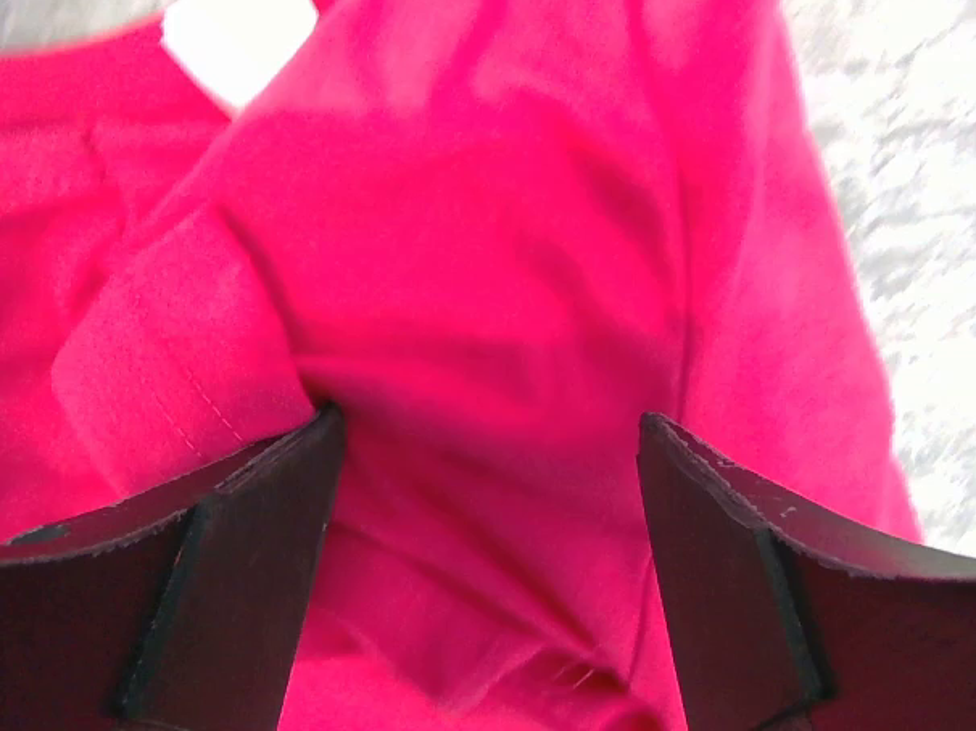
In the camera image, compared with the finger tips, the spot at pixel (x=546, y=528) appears lower.
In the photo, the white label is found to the left of the gripper.
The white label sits 0.137 meters from the camera.
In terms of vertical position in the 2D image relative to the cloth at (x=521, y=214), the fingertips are further down.
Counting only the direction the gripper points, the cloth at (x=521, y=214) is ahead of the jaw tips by 0.039 meters.
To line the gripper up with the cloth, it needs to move 0.007 meters right.
